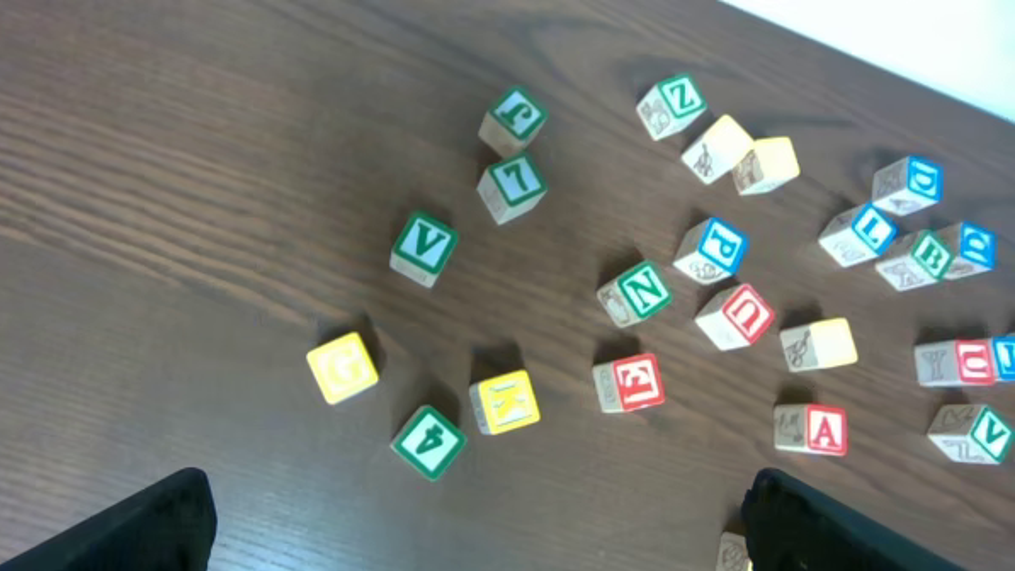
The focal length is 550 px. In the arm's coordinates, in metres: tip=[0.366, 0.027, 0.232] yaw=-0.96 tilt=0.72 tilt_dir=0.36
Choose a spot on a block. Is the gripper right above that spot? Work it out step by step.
Block: pixel (721, 145)
Where the gripper would land: (383, 457)
Offset right in the picture ≈ 0.217 m
Offset up in the picture ≈ 0.211 m
Picture right, in the arm's axes = (cos(yaw), sin(yaw)) = (cos(-0.96), sin(-0.96)) = (0.574, -0.819)
Picture up, in the arm's axes = (-sin(yaw), cos(yaw)) = (0.819, 0.574)
Move = offset right × picture right + offset up × picture up = 0.217 × (0.574, -0.819) + 0.211 × (0.819, 0.574) = (0.297, -0.057) m
Goal = tip + move = (0.366, 0.027) + (0.297, -0.057) = (0.663, -0.030) m
Length of the move = √(0.297² + (-0.057)²) = 0.302 m
Lined up (within 0.02 m)? 0.302 ≥ 0.02, so no
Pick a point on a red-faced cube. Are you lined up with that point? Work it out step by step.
Red-faced cube: pixel (628, 376)
Where the gripper would land: (383, 457)
Offset right in the picture ≈ 0.141 m
Offset up in the picture ≈ 0.049 m
Picture right, in the arm's axes = (cos(yaw), sin(yaw)) = (cos(-0.96), sin(-0.96)) = (0.574, -0.819)
Picture up, in the arm's axes = (-sin(yaw), cos(yaw)) = (0.819, 0.574)
Move = offset right × picture right + offset up × picture up = 0.141 × (0.574, -0.819) + 0.049 × (0.819, 0.574) = (0.121, -0.087) m
Goal = tip + move = (0.366, 0.027) + (0.121, -0.087) = (0.487, -0.060) m
Length of the move = √(0.121² + (-0.087)²) = 0.149 m
Lined up (within 0.02 m)? 0.149 ≥ 0.02, so no
